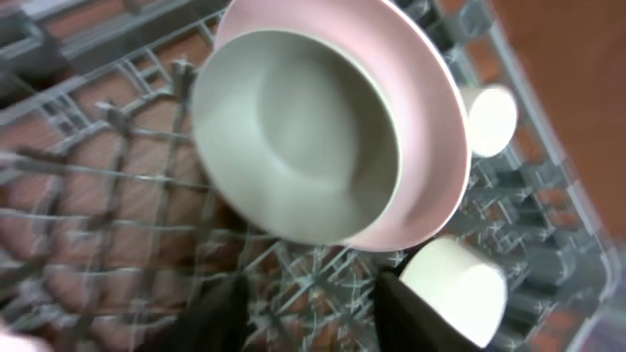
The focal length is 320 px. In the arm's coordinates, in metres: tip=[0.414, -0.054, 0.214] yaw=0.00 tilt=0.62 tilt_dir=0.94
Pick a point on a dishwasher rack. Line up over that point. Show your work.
Dishwasher rack: at (110, 198)
Where the gripper would land: (221, 224)
Offset right in the image ≈ -0.090 m
Offset up in the image ≈ 0.024 m
Image right, in the arm's axes = (cos(yaw), sin(yaw)) = (cos(0.00), sin(0.00)) = (1.000, 0.000)
Image up, in the arm's axes = (-sin(yaw), cos(yaw)) = (0.000, 1.000)
Move = offset right × image right + offset up × image up = -0.090 × (1.000, 0.000) + 0.024 × (0.000, 1.000) = (-0.090, 0.024) m
Goal = tip + move = (0.414, -0.054) + (-0.090, 0.024) = (0.324, -0.030) m
Distance to move = √((-0.090)² + 0.024²) = 0.093 m
Lined up before moving (within 0.02 m)? 0.093 ≥ 0.02, so no
